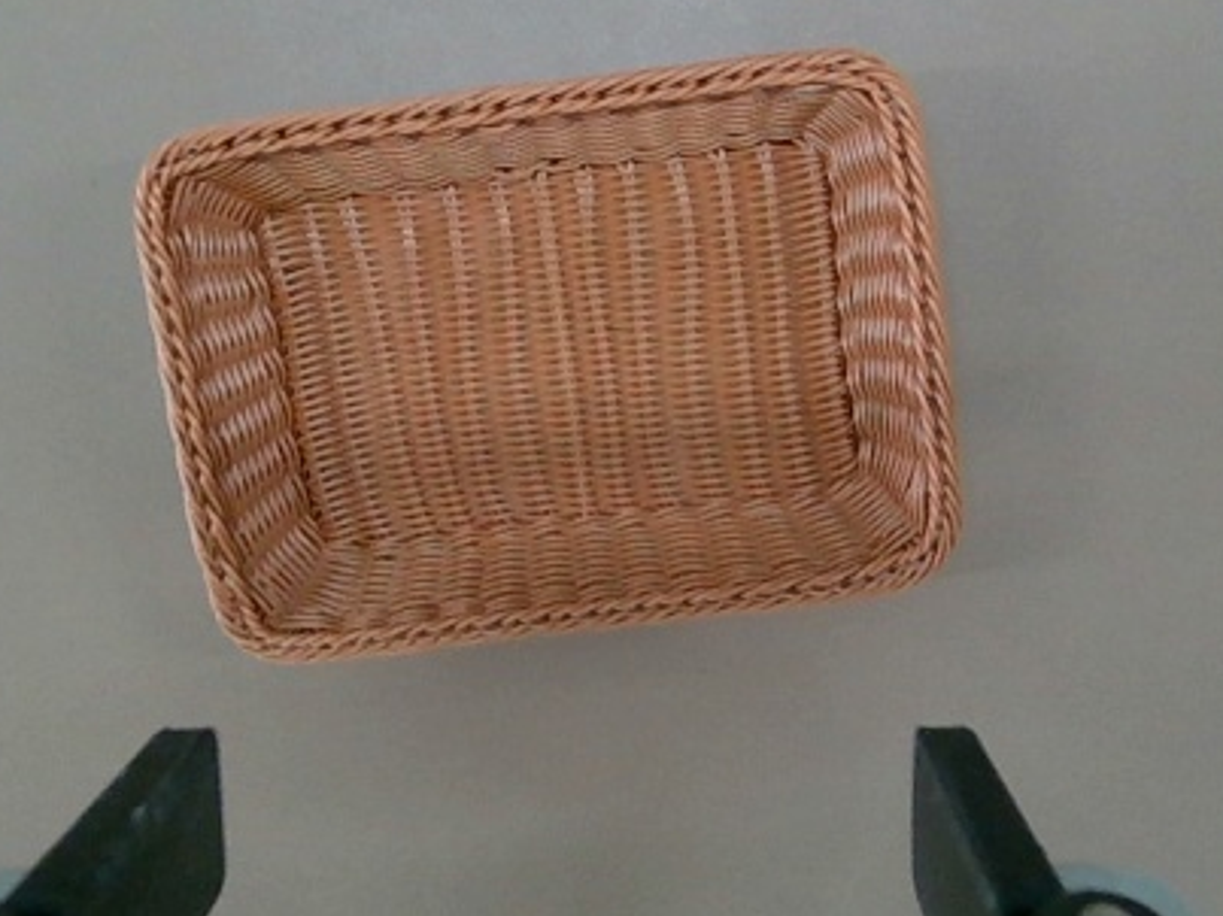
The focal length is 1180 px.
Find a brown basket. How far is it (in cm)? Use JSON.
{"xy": [914, 329], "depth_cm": 50.4}
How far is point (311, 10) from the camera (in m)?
0.552
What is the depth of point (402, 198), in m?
0.555
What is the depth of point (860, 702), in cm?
60.2
